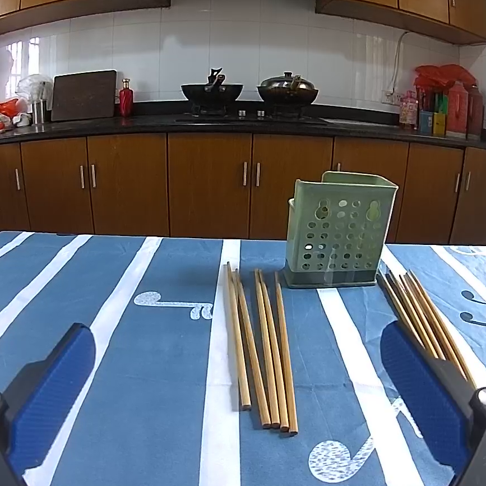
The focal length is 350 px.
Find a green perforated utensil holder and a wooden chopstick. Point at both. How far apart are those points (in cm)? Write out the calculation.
Green perforated utensil holder: at (339, 218), depth ≈ 40.1 cm
Wooden chopstick: at (279, 304), depth ≈ 39.0 cm
Difference in the image plane ≈ 12.4 cm
Depth difference = 40.1 - 39.0 = 1.1 cm
Distance = sqrt(difference in the image plane^2 + depth difference^2) = sqrt(12.4^2 + 1.1^2) = 12.4 cm
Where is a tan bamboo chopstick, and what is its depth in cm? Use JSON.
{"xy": [239, 286], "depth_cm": 43.0}
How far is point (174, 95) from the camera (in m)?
1.866
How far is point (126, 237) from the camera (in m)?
0.559
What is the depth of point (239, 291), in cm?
42.1
